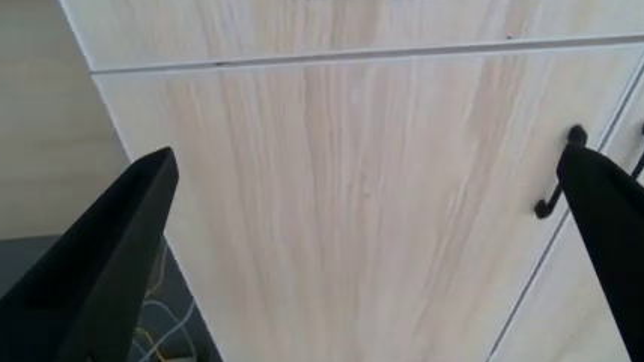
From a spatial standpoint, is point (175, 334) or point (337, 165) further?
point (175, 334)

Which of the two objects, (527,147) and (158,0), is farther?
(527,147)

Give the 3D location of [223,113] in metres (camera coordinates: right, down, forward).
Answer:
(-0.083, -0.057, 0.417)

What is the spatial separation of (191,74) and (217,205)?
0.540 ft

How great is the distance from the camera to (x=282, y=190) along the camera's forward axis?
1.644 ft

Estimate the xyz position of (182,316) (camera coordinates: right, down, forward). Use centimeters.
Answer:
(-30.0, 29.3, 107.0)

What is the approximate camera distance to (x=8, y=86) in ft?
2.98

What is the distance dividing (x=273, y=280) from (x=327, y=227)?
122 mm

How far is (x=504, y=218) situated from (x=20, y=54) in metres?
0.83

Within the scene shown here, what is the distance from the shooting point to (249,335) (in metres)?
0.74

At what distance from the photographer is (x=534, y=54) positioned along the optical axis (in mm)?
416

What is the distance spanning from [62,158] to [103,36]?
80.7cm

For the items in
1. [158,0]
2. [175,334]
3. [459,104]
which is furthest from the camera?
[175,334]

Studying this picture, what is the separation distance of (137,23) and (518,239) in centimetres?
51.7

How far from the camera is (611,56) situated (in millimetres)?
432

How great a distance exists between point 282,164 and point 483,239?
30.2 cm

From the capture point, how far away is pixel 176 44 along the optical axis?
362mm

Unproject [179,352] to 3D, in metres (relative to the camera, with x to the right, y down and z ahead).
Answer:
(-0.310, 0.375, 1.080)

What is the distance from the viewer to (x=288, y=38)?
14.58 inches

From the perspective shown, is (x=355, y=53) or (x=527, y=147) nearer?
(x=355, y=53)

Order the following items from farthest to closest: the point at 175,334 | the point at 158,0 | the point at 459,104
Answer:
the point at 175,334, the point at 459,104, the point at 158,0

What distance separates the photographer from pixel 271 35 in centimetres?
36.6

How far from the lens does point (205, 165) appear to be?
46.1 cm
